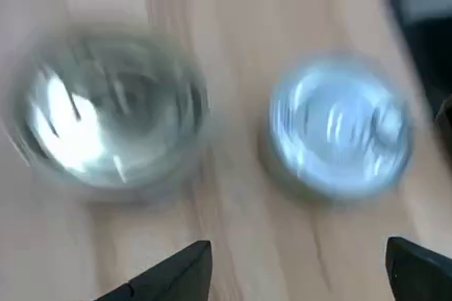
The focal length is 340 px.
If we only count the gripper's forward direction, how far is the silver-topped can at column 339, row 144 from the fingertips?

around 8.7 cm

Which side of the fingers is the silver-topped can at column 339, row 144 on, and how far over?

right 3.0 cm

